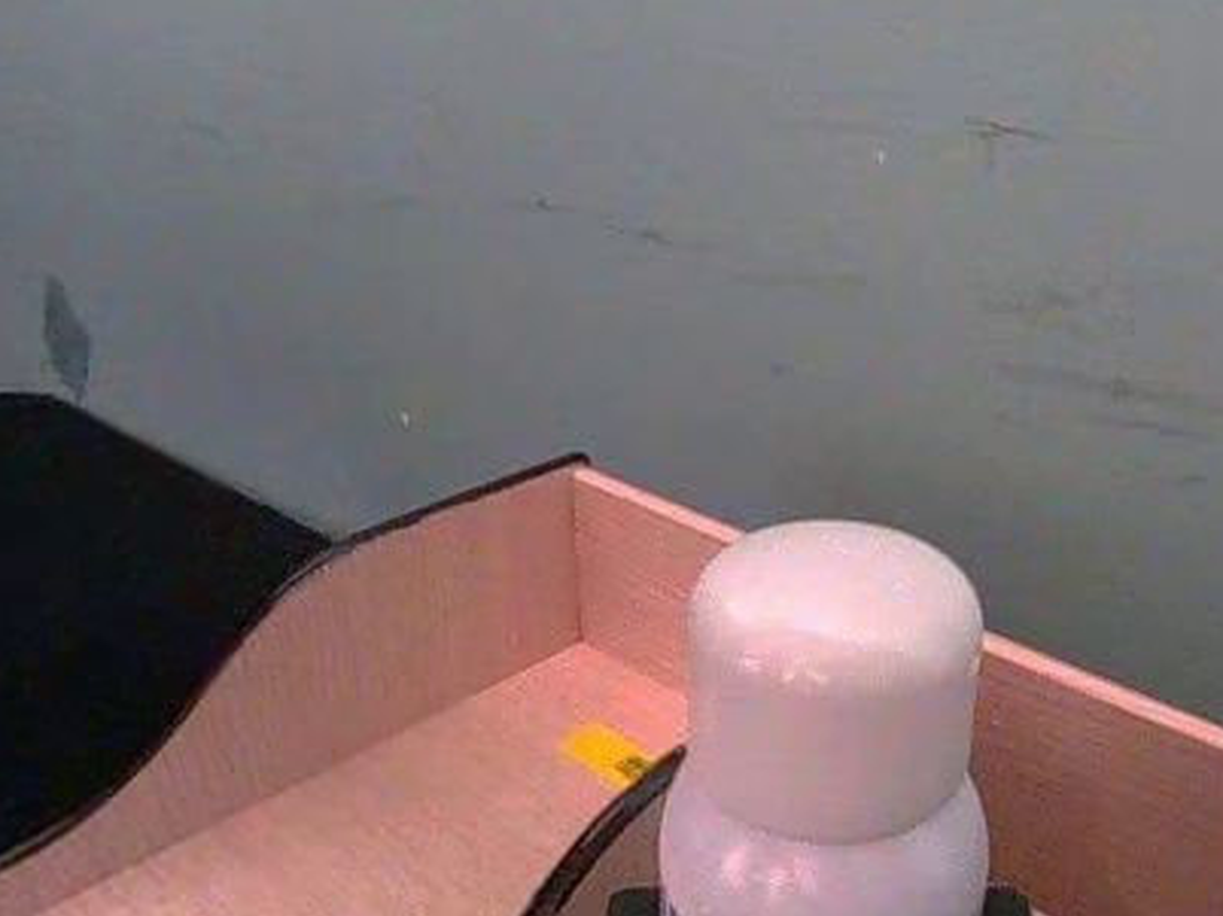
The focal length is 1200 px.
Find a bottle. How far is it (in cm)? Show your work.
Pixel: (819, 820)
Endpoints: (661, 853), (986, 848)
Apparent span = √((986 - 661)² + (853 - 848)²) = 325 px
Physical span ≈ 3.9 cm
Distance from the camera = focal length · physical span / apparent span = 1200 · 3.9 / 325 = 14.4 cm
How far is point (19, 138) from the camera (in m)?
0.65
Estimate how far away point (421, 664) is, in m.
0.30
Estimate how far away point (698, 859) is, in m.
0.14
